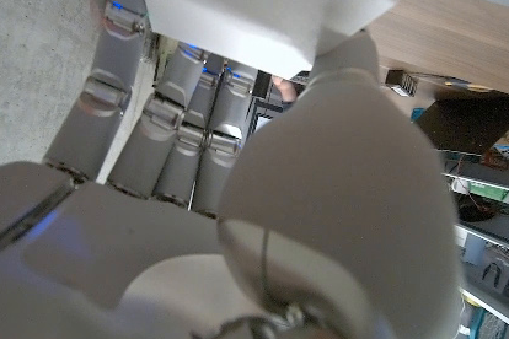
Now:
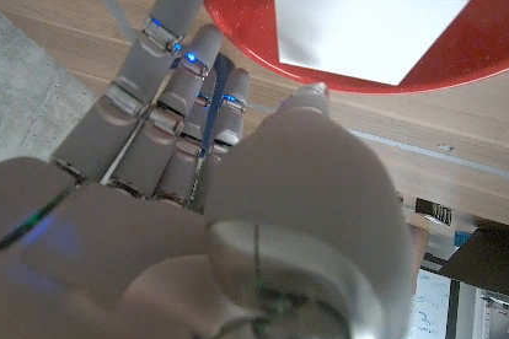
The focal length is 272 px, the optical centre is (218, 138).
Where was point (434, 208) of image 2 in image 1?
[403, 78]
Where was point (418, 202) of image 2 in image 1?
[390, 73]
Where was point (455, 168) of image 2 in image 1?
[448, 1]
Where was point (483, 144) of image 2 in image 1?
out of view
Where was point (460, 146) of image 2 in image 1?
out of view
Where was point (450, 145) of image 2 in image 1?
out of view
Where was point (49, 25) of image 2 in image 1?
out of view
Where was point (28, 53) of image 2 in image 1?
out of view
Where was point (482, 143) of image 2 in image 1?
out of view
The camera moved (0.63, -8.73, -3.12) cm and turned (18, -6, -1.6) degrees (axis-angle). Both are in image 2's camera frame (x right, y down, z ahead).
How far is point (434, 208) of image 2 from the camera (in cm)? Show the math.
In image 1: (403, 78)
Lens distortion: small, but non-square pixels can throw off triangulation
Depth by eye ≈ 79.4 cm
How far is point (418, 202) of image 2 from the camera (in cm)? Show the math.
In image 1: (390, 73)
Lens distortion: small, but non-square pixels can throw off triangulation
Depth by eye ≈ 82.1 cm
